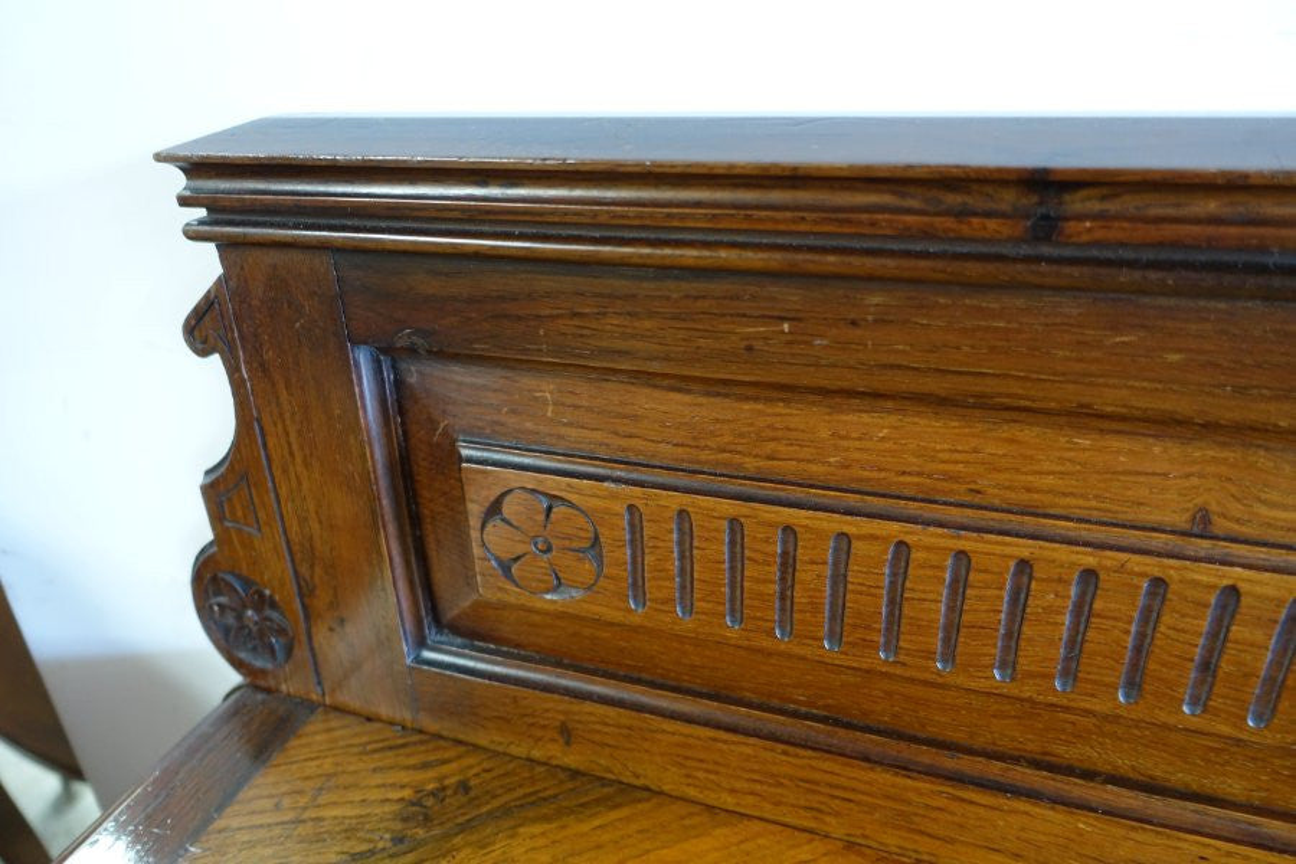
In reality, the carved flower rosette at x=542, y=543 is 5cm wide.
